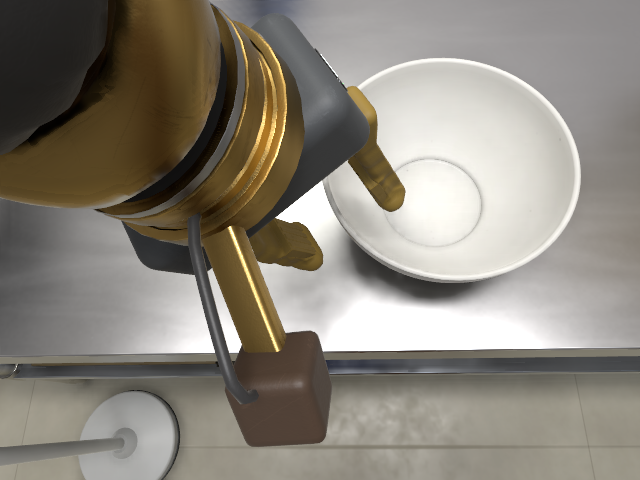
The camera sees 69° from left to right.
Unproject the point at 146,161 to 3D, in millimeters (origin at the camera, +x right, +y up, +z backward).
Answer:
(-37, 17, -99)

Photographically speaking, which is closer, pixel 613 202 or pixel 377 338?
pixel 377 338

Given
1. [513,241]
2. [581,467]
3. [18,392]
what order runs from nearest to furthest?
[513,241]
[581,467]
[18,392]

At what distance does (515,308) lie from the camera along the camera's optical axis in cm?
30.9

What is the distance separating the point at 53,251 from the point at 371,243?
0.773 feet

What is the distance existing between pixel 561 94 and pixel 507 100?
0.306 ft

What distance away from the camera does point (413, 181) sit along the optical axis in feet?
1.11

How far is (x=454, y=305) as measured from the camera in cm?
31.2

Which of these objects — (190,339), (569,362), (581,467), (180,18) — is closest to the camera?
(180,18)

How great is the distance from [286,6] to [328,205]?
0.20 metres

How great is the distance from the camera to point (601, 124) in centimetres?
35.3

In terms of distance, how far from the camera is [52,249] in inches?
13.62

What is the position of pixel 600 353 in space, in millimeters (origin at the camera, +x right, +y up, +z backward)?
(192, -78, -320)

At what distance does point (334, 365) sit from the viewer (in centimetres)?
79.4

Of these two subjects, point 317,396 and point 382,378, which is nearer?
point 317,396

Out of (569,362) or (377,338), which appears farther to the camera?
(569,362)

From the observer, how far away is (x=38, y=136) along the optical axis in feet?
0.31

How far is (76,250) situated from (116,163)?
11.13 inches

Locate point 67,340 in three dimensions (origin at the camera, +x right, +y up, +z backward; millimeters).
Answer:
(-174, -69, -321)

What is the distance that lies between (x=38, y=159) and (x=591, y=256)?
0.33 m

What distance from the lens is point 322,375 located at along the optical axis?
0.13 meters

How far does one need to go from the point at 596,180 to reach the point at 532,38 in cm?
13.5

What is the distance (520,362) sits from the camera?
77.7 centimetres
